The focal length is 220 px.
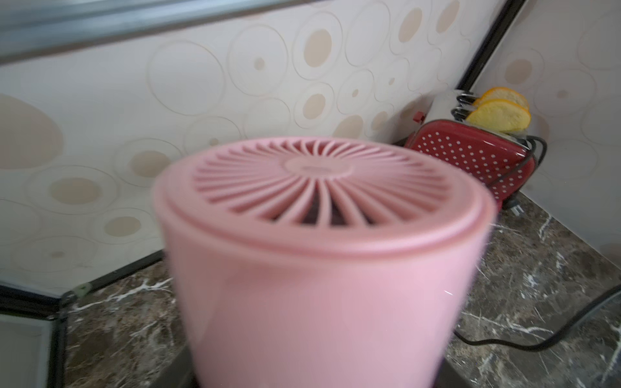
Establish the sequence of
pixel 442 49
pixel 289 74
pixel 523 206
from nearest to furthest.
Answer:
pixel 289 74 → pixel 442 49 → pixel 523 206

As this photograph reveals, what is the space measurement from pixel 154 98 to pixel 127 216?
24.4cm

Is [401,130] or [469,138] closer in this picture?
[469,138]

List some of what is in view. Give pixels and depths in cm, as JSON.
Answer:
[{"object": "red dotted toaster", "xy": [470, 161], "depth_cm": 50.0}]

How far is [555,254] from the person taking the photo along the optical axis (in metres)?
0.523

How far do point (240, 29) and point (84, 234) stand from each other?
0.445 m

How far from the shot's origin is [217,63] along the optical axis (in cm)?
32.4

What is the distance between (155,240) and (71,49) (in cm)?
38.1

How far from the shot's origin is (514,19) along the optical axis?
1.819ft

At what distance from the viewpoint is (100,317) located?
436 mm

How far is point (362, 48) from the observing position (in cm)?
43.3

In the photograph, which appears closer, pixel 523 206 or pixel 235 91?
pixel 235 91

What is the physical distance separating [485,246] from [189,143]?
696 millimetres

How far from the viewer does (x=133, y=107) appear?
0.309 metres

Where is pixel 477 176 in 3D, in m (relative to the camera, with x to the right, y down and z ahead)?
(0.403, -0.039, 0.515)

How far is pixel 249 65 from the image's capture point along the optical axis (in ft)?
1.149

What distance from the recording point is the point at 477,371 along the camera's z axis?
1.314 feet

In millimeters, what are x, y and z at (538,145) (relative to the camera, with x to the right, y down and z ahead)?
(474, -93, 445)
